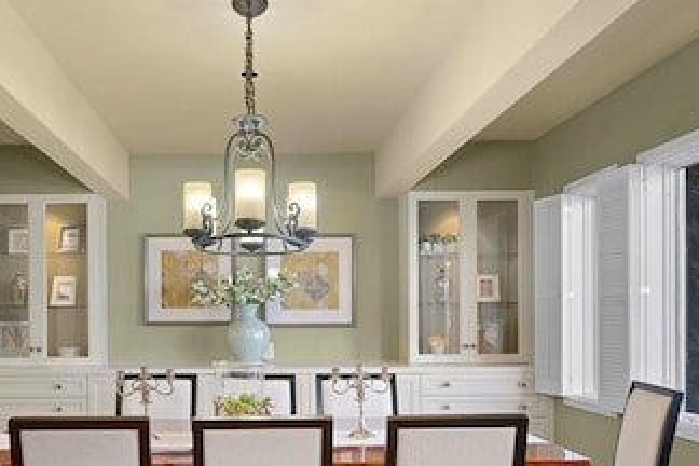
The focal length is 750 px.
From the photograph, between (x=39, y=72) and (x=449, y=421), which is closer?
(x=449, y=421)

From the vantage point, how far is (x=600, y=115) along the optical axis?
4483 mm

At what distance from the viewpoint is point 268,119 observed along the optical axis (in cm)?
464

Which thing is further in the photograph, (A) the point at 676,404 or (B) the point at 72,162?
(B) the point at 72,162

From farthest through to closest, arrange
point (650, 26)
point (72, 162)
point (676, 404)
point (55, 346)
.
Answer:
point (55, 346)
point (72, 162)
point (650, 26)
point (676, 404)

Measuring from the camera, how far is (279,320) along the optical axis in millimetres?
5354

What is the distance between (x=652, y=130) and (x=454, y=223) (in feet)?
5.65

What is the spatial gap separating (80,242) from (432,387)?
269cm

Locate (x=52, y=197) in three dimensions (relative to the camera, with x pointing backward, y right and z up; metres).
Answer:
(-5.16, -2.11, 0.26)

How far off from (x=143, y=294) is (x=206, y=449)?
3.48 metres

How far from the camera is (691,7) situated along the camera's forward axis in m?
3.20

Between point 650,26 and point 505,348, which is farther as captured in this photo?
point 505,348

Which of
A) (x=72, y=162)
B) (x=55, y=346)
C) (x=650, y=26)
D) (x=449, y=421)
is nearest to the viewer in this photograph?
(x=449, y=421)

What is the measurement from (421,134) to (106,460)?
8.71ft

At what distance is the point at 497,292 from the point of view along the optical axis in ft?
17.6

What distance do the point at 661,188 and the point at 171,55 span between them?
2.50 meters

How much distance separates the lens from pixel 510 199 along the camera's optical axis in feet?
17.8

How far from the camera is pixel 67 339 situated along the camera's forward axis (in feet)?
16.8

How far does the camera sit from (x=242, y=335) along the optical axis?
16.1 ft

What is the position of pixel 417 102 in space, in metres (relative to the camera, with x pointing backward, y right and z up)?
(-4.26, 0.35, 0.70)

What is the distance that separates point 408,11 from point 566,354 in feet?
8.06

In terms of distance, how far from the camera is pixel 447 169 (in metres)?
5.45

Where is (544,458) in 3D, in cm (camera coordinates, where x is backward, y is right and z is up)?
(-257, 66, -77)
